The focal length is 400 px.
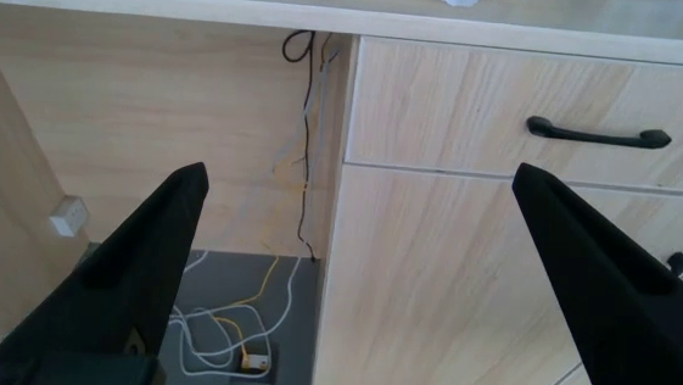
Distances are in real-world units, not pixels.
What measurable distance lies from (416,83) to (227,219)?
3.281ft

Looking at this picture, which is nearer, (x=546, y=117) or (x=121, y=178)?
(x=546, y=117)

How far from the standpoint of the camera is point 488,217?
0.425 m

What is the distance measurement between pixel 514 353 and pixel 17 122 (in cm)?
116.1

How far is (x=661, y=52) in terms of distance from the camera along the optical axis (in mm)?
297

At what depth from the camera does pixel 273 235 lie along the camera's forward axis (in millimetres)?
1249

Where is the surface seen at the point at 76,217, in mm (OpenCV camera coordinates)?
(-745, 70, 1138)

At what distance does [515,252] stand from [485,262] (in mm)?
35

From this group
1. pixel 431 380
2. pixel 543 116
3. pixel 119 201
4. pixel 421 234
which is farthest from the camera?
pixel 119 201

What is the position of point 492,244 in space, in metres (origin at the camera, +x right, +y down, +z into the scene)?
(0.166, 0.057, 0.456)

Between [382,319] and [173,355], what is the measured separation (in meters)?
0.755

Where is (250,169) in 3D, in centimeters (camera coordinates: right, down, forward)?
(-24.1, -5.9, 107.6)

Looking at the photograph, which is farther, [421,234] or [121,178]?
[121,178]

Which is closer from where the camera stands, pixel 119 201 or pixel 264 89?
pixel 264 89

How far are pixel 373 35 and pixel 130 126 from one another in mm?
883

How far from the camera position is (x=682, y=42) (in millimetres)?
292

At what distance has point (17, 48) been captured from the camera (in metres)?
0.860

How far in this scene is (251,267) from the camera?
1.262 meters

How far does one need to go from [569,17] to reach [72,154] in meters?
1.146

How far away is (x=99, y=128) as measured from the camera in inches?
39.18

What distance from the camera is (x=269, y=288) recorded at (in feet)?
4.003

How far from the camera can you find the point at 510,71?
0.307 metres

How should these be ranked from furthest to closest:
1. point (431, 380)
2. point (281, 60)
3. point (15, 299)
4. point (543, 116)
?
point (15, 299) → point (281, 60) → point (431, 380) → point (543, 116)
